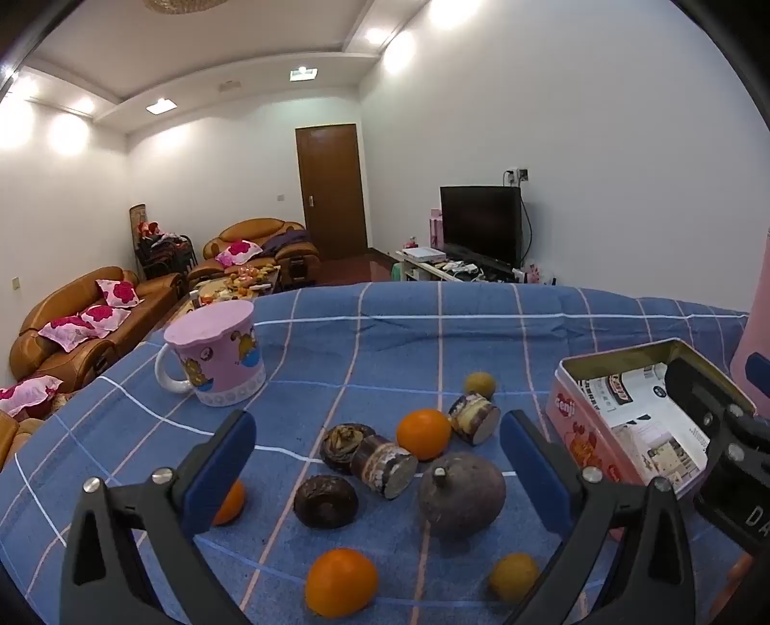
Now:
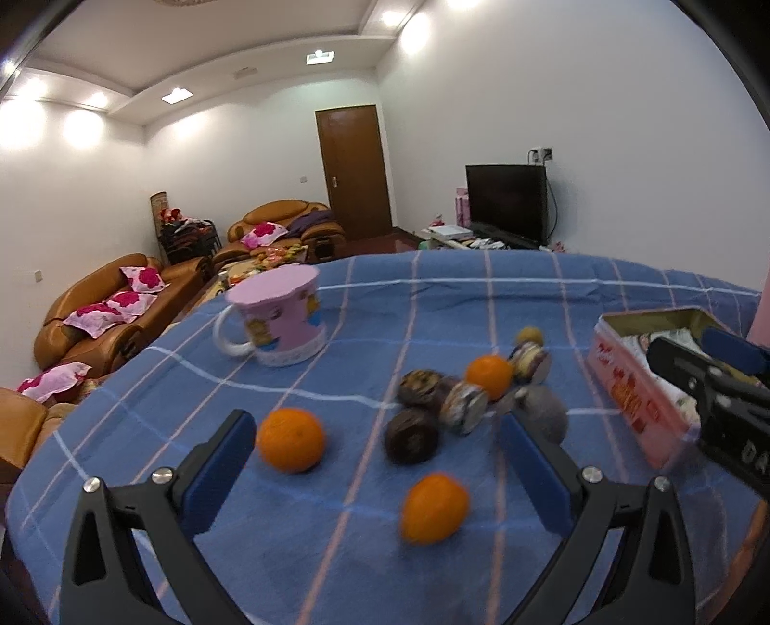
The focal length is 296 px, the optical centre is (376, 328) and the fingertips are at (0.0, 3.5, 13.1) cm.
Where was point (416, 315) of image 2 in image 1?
[358, 355]
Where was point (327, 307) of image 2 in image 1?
[271, 344]
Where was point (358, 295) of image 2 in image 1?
[302, 331]
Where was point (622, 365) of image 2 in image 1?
[583, 420]
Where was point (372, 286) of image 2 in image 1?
[315, 322]
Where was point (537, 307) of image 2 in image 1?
[493, 347]
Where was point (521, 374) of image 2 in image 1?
[462, 430]
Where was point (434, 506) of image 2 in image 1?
[337, 585]
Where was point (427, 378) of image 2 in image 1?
[351, 436]
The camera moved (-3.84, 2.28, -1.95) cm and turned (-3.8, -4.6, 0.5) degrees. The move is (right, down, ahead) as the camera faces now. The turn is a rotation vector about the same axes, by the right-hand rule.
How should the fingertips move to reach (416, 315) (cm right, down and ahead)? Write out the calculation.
Same point in image 1: (358, 355)
Lens distortion: small
Corrected for the turn = (358, 355) rotated by (3.8, 4.6, -0.5) degrees = (382, 335)
Disparity in x = 382 − 416 = -34 px
Pixels from centre = 382 − 376 = 6 px
Depth = (focal length × move right − pixels from centre × move ahead) / disparity = (296 × (-3.84) − 6 × (-1.95)) / (-34) = (-1136.64 − (-11.7)) / (-34) = -1124.94 / (-34) = 33.1 cm
Right of the camera = (x − centre x) × depth / focal length = (416 − 376) × 33.1 / 296 = 4.5 cm
Down from the camera = (y − centre y) × depth / focal length = (315 − 328) × 33.1 / 296 = -1.5 cm
From the fingertips = (right, down, depth) − fingertips = (4.5, -1.5, 33.1) − (0.0, 3.5, 13.1) = (4.5, -5.0, 20.0) cm
Is that point where the fingertips would close? no
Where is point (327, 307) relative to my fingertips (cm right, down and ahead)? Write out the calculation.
Same point in image 1: (271, 344)
Lens distortion: too large to triangulate
Depth by eye ≈ 38.2 cm
Right of the camera = (x − centre x) × depth / focal length = (327 − 376) × 38.2 / 296 = -6.3 cm
Down from the camera = (y − centre y) × depth / focal length = (307 − 328) × 38.2 / 296 = -2.7 cm
From the fingertips = (right, down, depth) − fingertips = (-6.3, -2.7, 38.2) − (0.0, 3.5, 13.1) = (-6.3, -6.2, 25.1) cm
Is that point where the fingertips would close? no
